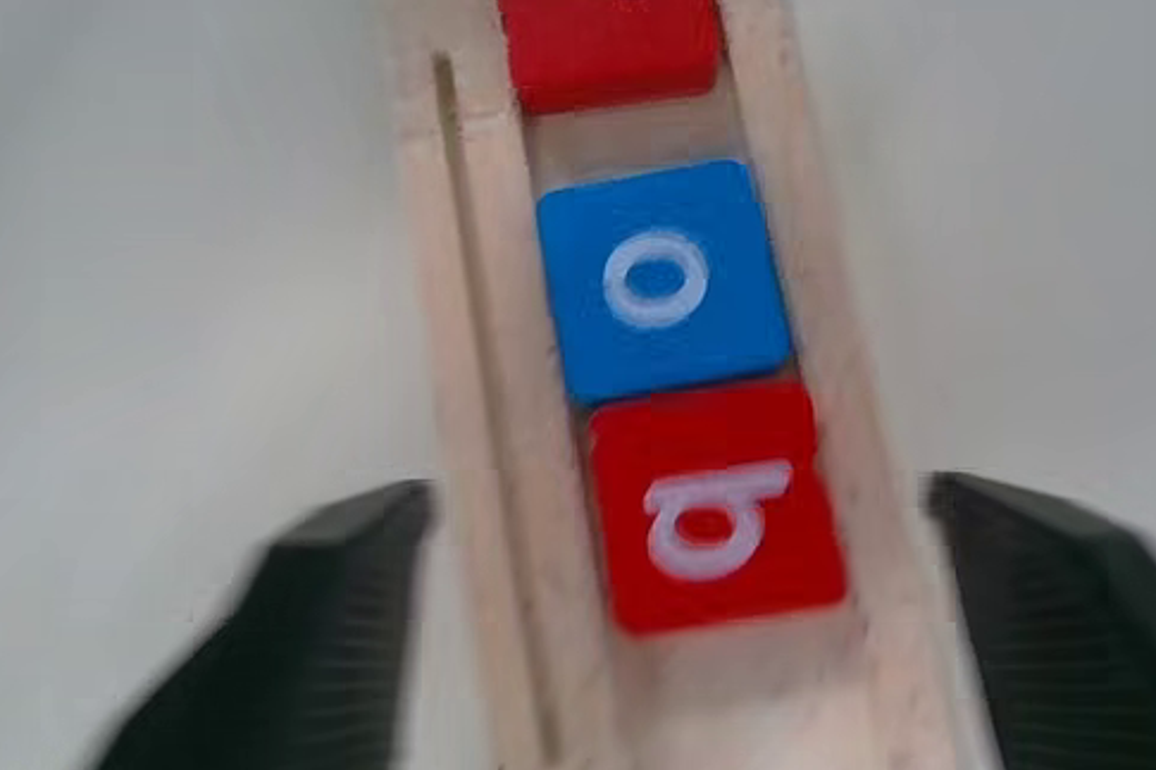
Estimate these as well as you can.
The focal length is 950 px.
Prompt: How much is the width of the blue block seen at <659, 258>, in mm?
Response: 30mm.

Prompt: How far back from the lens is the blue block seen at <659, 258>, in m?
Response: 0.126m.

